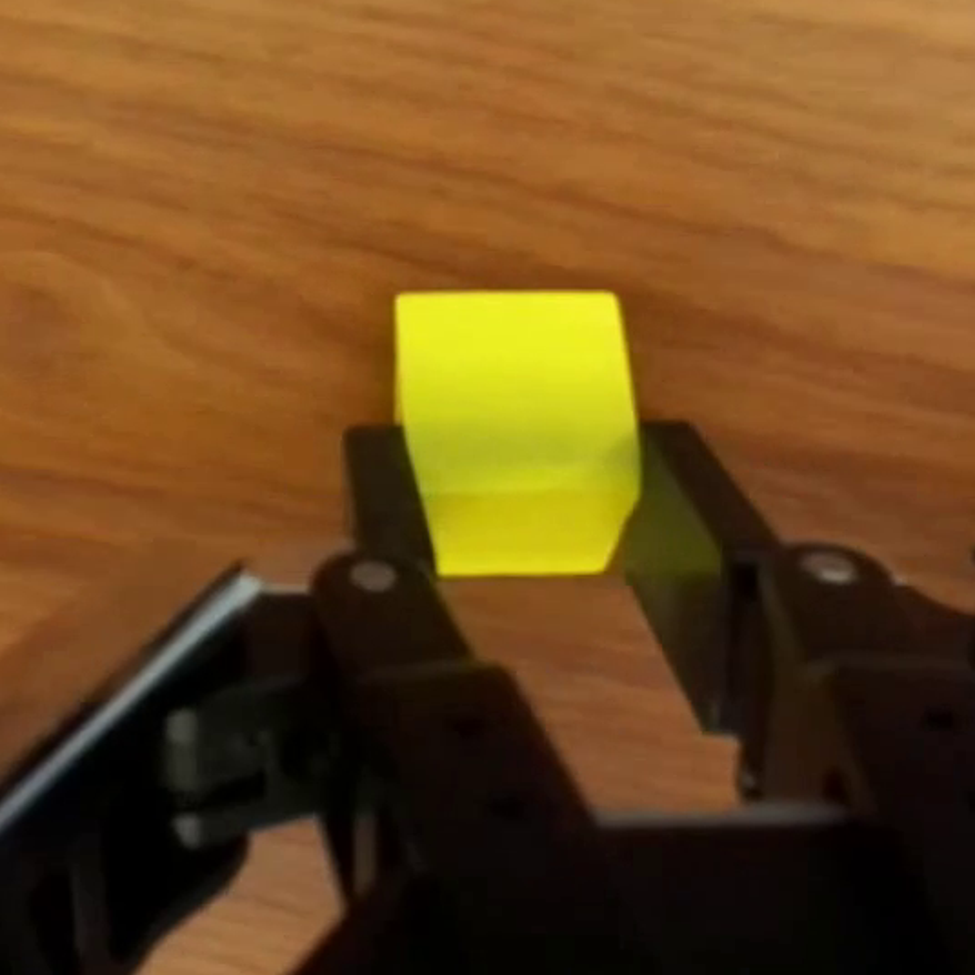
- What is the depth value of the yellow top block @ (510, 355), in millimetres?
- Looks like 165 mm.
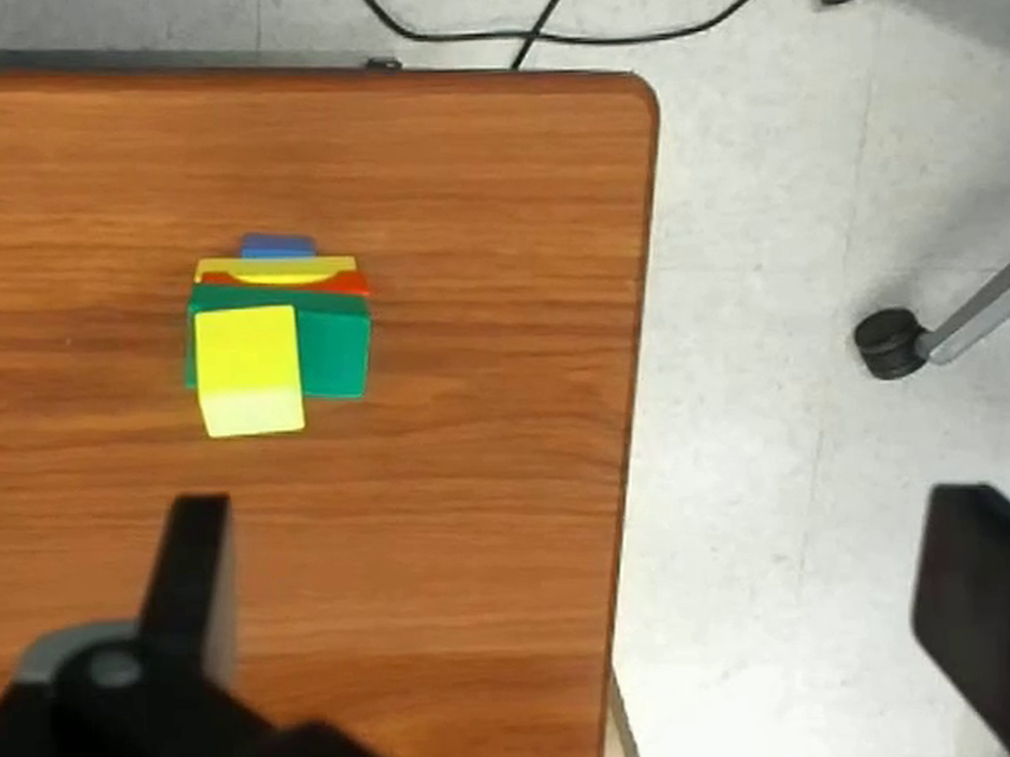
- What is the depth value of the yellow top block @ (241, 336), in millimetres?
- Looks like 359 mm.
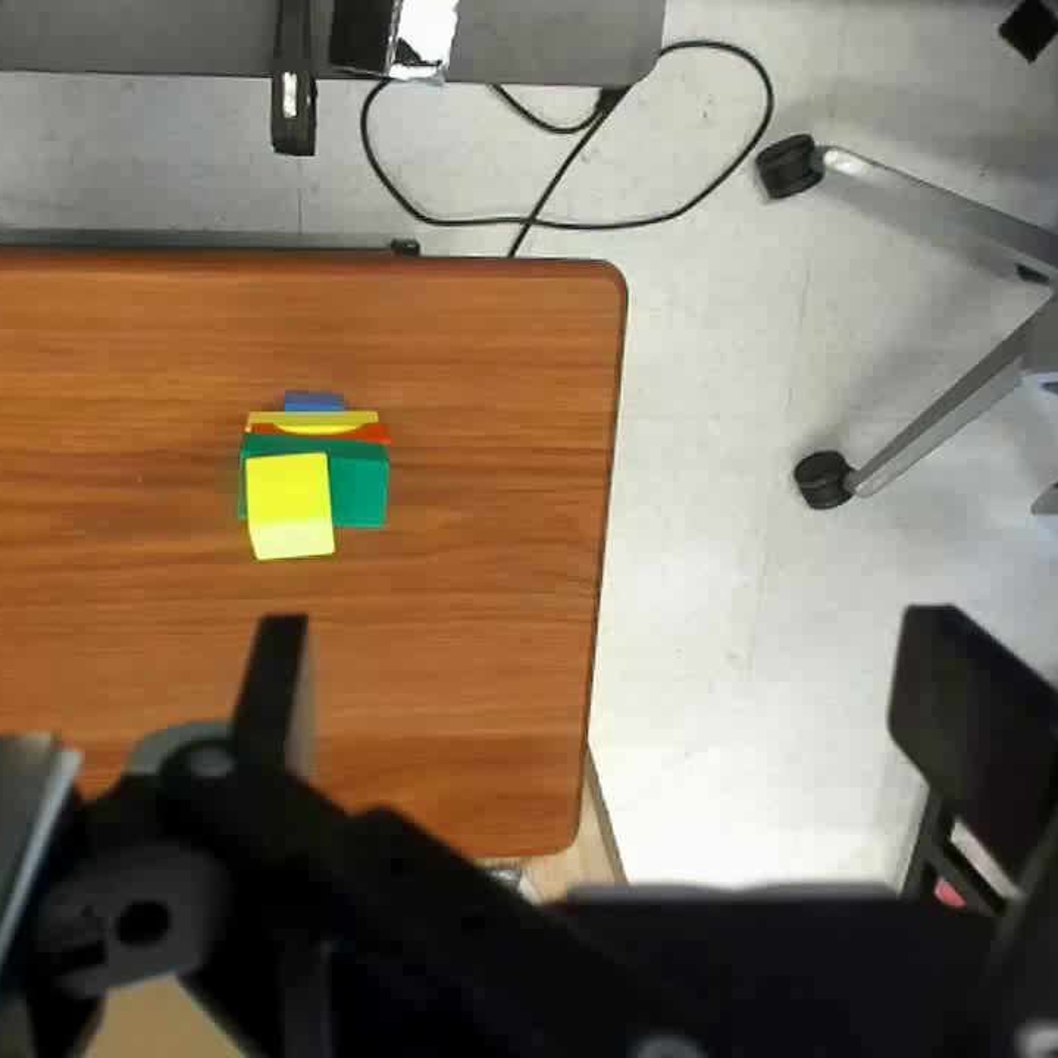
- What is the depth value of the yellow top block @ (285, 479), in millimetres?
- Looks like 374 mm.
